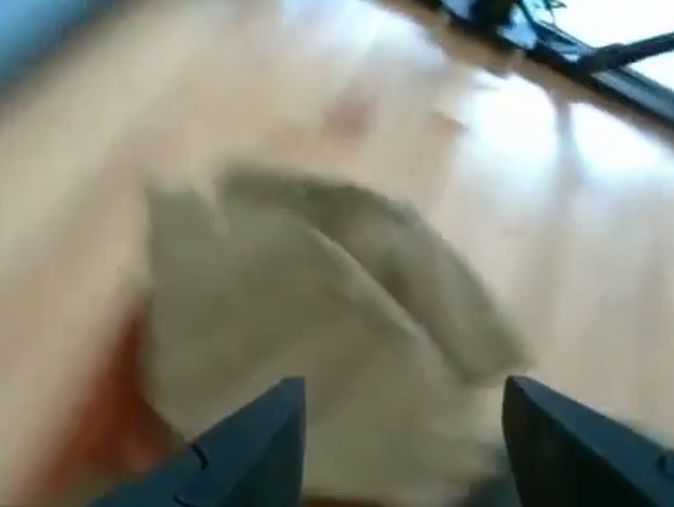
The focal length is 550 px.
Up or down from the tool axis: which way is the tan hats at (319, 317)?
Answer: Down
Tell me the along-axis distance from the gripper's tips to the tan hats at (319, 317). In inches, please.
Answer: Approx. 6.4 inches
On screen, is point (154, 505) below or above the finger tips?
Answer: Below
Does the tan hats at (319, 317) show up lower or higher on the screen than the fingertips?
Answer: Higher
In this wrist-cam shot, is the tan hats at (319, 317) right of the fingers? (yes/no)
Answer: No
